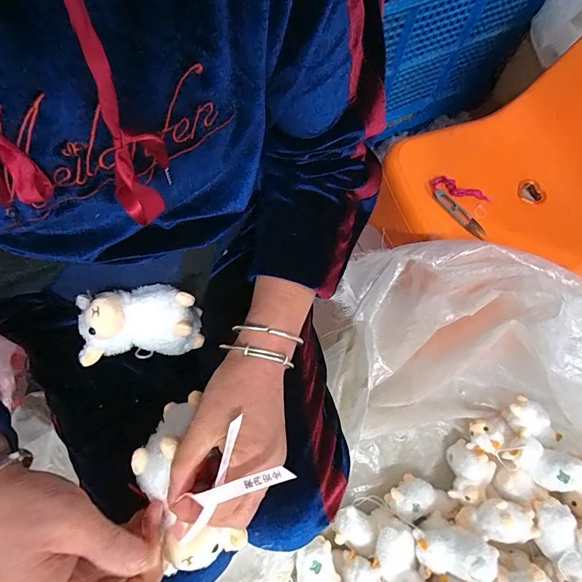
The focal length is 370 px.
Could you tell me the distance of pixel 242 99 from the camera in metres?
0.254

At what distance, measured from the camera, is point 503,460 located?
69.7 centimetres

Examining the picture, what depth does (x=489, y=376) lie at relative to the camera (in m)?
0.752

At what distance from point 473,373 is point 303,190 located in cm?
62.1

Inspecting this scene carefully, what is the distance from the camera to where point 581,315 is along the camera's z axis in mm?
458

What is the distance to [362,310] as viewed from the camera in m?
0.606

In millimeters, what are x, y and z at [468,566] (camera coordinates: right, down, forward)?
(278, 432, 583)

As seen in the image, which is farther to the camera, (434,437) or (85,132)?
(434,437)

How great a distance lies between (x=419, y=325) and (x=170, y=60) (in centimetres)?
48.3

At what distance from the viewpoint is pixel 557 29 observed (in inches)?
27.17

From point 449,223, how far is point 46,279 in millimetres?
533

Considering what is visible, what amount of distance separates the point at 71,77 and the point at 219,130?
0.094 m

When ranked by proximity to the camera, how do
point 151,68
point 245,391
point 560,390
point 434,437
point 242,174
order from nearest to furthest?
point 151,68 < point 245,391 < point 242,174 < point 560,390 < point 434,437

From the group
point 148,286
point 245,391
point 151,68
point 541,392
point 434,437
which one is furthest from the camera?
point 434,437

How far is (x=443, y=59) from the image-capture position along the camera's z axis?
0.875 metres

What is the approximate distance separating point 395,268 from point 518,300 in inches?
6.70

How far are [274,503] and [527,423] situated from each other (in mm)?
585

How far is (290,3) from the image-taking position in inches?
8.42

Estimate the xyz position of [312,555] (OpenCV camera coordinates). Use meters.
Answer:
(0.036, 0.436, 0.614)

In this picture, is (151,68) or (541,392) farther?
(541,392)

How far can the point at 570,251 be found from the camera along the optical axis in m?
0.601

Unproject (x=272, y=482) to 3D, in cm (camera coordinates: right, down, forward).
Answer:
(-1.2, 12.5, 24.3)
